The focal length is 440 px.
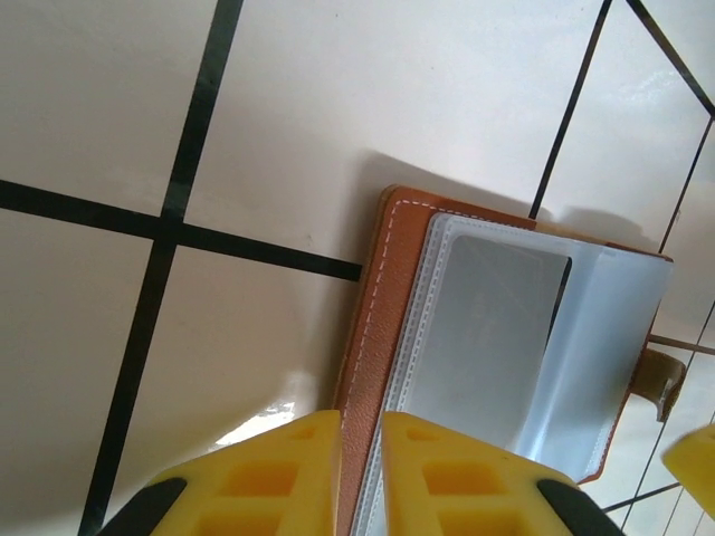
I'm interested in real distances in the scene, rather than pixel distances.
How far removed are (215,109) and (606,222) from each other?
142 mm

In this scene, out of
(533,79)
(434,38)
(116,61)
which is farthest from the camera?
(533,79)

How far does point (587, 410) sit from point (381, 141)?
0.133 metres

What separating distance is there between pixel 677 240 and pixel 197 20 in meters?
0.217

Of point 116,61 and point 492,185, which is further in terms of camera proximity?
point 492,185

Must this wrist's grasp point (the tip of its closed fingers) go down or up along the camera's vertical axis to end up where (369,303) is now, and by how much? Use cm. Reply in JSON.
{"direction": "up", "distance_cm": 2.7}

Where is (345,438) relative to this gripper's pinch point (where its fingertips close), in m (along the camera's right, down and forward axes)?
(-0.004, 0.004, 0.007)

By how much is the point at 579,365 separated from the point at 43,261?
153 millimetres

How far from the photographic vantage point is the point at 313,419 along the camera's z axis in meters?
0.085

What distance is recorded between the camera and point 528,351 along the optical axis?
13.1 centimetres

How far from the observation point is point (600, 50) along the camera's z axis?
0.130 meters

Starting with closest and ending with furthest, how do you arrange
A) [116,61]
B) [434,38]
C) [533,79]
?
[116,61], [434,38], [533,79]

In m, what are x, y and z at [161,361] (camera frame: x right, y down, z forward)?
(-0.036, 0.017, 0.081)

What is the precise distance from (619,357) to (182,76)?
0.574ft

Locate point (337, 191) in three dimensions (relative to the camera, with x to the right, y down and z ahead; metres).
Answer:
(-0.004, -0.017, 0.093)

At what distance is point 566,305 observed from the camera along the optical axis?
136mm

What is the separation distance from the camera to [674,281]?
0.210 metres

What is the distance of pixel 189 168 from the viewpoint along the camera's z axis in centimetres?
7.5

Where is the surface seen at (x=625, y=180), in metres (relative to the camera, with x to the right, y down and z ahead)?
(0.097, -0.033, 0.158)

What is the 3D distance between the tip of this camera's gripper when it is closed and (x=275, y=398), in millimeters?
20

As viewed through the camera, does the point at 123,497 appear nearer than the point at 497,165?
Yes

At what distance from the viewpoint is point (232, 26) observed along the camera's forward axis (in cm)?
7.3

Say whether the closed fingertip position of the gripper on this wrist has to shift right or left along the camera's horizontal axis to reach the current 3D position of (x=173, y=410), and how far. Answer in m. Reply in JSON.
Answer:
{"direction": "left", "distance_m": 0.037}

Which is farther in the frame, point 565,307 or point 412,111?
point 565,307

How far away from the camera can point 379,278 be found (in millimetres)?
94

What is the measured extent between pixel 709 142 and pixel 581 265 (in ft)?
0.379

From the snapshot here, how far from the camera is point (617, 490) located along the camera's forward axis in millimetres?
245
